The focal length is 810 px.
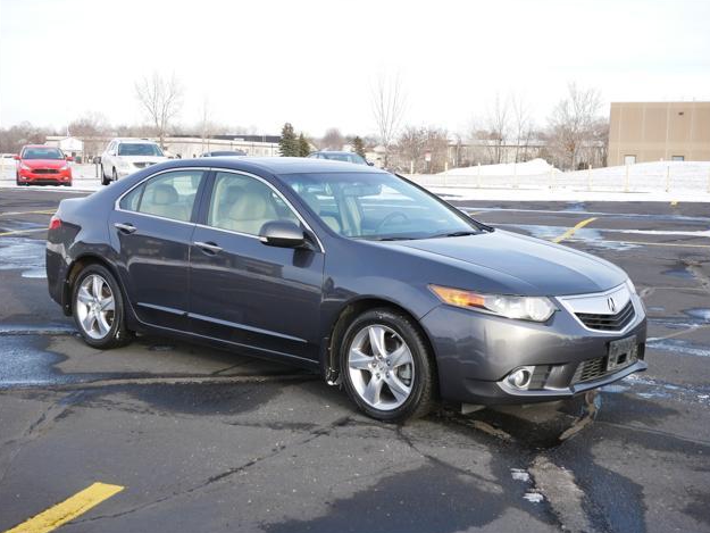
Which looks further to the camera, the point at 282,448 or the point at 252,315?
the point at 252,315

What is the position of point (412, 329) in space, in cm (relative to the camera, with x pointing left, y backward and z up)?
(-33, -461, -35)

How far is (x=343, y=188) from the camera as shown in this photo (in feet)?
18.5

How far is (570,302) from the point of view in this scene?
4.54 metres

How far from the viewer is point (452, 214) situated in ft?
20.3

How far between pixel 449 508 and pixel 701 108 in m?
77.0

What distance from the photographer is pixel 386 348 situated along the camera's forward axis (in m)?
4.81

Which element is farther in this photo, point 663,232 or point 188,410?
point 663,232

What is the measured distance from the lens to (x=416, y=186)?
6.55 meters

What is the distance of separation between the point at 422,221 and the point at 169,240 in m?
1.82

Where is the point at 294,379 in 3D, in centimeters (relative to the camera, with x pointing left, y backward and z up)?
(42, -570, -79)

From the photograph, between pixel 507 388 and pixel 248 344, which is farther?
pixel 248 344

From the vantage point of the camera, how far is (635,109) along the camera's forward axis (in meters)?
73.7

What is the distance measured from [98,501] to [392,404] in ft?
5.76

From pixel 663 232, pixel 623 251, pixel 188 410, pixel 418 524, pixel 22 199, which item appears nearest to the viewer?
pixel 418 524

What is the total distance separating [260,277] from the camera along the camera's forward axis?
5251 mm

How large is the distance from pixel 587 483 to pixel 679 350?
3082 millimetres

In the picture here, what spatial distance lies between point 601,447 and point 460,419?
83cm

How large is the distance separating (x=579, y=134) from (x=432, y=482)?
246 feet

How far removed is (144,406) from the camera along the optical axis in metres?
5.12

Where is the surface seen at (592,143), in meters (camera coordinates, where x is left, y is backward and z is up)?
(-22.86, -78.01, 11.81)

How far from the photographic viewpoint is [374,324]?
4.78 metres

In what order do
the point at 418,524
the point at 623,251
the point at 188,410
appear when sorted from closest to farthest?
the point at 418,524, the point at 188,410, the point at 623,251
